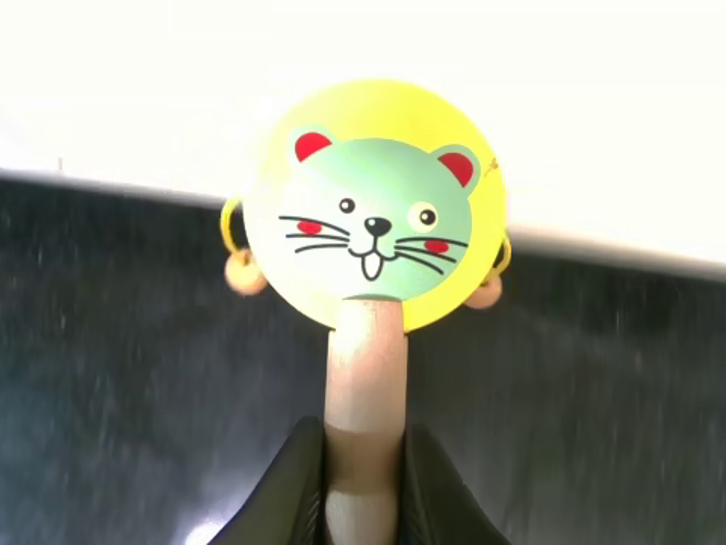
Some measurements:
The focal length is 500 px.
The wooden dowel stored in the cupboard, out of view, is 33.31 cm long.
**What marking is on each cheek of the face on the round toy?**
Each cheek has a red spot with black whisker lines around it.

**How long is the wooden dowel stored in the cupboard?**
33.31 cm

**quick q: the point seen at 65,91 farther from cam than pixel 369,417? Yes or no?**
Yes

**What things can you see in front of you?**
I can see a toy with an animal face on a wooden handle, held by dark gripper fingers, with a dark surface and a bright white area behind it.

**Can you measure pixel 342,285 to pixel 55,445? (Unit: m) Digits only.**
0.198

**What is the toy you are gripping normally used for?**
It is a rattle drum, twisted back and forth so that its beads strike the drum and make a sound.

